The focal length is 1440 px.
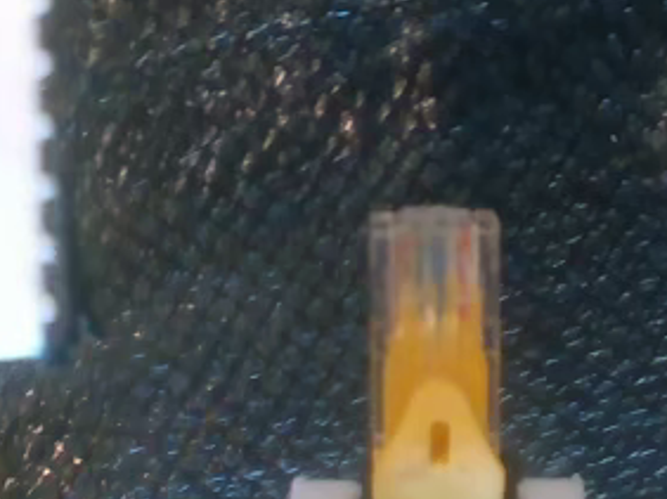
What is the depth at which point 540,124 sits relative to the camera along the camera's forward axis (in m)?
0.44

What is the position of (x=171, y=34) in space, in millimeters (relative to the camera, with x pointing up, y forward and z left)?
(69, 466, 52)

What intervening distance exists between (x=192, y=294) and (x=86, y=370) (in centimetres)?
4.4

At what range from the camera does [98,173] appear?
18.68 inches

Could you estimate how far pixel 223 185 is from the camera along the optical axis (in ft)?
1.52

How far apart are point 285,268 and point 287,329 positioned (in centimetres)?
1.9

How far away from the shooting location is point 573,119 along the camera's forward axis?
43.7 cm

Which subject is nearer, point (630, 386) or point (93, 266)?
point (630, 386)

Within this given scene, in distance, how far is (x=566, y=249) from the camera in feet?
1.44

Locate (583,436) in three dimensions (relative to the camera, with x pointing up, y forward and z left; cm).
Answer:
(-5.7, 43.7, -7.6)

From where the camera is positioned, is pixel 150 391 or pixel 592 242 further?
pixel 150 391

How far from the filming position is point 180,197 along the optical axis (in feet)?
1.53

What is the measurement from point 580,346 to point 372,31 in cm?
11.8

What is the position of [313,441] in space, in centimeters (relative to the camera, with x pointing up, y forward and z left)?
(-6.0, 45.8, 0.6)

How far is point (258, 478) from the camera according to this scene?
0.46 meters

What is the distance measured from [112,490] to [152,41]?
14.5 cm

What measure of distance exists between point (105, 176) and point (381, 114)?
93 mm

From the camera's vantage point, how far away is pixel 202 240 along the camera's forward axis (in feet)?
1.53

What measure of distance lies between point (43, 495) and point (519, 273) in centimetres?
17.2

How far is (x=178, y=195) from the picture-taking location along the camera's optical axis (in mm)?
468
